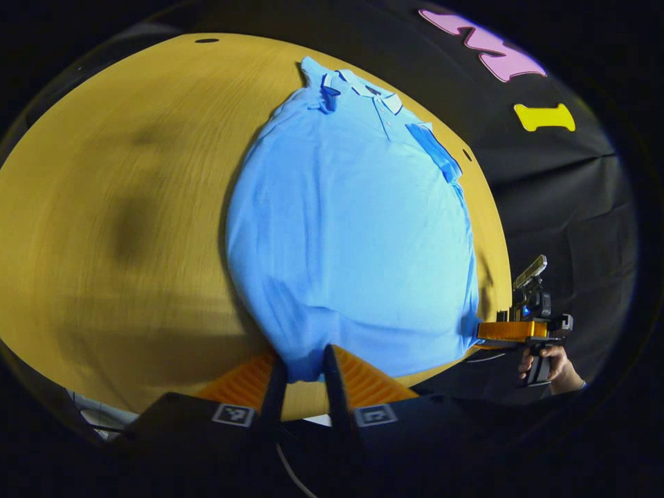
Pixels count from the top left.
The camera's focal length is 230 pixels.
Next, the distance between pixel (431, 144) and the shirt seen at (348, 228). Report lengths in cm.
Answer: 30.9 cm
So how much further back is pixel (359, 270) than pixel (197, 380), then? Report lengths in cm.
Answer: 8.7 cm
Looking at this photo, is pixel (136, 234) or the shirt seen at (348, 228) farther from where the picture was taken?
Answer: the shirt seen at (348, 228)
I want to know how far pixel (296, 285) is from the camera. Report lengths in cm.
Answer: 14.2 cm
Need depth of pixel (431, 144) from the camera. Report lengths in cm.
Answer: 34.1 cm
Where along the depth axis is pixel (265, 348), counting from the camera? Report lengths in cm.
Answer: 12.5 cm
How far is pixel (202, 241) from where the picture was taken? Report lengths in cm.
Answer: 11.8 cm
